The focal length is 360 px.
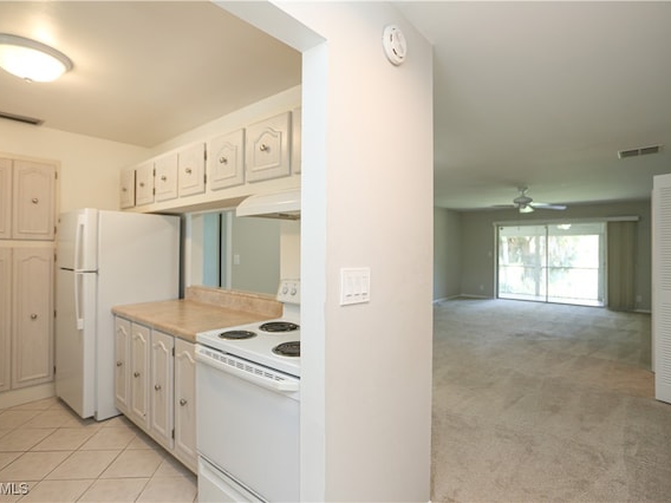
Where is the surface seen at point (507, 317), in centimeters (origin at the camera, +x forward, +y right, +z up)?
(734, 343, -131)

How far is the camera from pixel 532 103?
259cm

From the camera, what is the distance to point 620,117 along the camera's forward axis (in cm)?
287

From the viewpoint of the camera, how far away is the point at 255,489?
1.55m

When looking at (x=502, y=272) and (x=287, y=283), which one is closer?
(x=287, y=283)

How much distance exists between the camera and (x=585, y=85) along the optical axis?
231 centimetres

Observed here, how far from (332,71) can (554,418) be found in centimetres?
314

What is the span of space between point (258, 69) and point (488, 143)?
7.89ft

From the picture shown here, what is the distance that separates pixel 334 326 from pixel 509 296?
986cm

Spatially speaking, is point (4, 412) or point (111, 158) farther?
point (111, 158)

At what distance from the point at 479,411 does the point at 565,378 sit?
1.48 metres

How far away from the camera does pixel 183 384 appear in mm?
2081

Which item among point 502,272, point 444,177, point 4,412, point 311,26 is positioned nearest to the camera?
point 311,26

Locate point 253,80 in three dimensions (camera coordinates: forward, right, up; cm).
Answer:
(233, -54, 111)

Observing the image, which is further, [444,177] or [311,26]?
[444,177]

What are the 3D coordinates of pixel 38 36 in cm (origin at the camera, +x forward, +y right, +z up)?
(186, -157, 114)

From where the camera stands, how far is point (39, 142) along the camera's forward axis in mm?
3204

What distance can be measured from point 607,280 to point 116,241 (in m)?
9.68

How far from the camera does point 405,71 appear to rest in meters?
1.62

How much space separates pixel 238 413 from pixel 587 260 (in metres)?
9.60

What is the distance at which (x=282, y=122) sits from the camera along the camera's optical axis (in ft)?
6.86

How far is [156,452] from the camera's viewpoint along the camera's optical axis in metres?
2.39

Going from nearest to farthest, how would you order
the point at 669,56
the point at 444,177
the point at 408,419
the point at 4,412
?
the point at 408,419 → the point at 669,56 → the point at 4,412 → the point at 444,177
